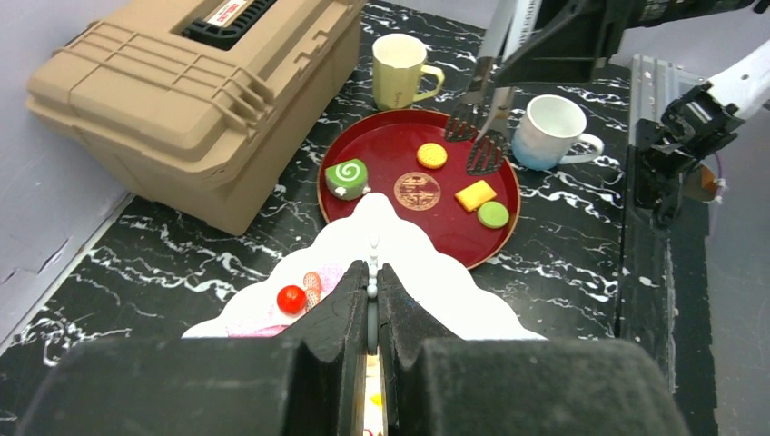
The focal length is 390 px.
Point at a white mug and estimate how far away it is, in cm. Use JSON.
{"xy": [552, 126], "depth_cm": 61.7}
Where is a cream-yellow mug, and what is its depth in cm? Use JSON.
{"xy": [399, 50], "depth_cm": 60.7}
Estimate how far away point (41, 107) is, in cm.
41.4
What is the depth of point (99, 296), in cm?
50.4
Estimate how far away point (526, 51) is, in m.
0.321
